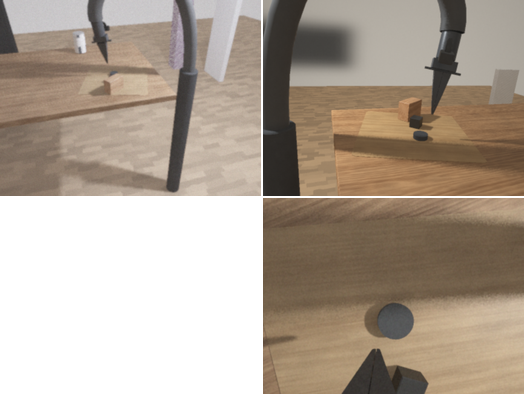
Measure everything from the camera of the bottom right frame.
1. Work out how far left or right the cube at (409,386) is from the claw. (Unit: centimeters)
right by 3 cm
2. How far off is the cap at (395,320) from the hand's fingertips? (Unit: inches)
2 in
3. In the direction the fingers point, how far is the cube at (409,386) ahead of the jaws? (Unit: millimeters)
31 mm
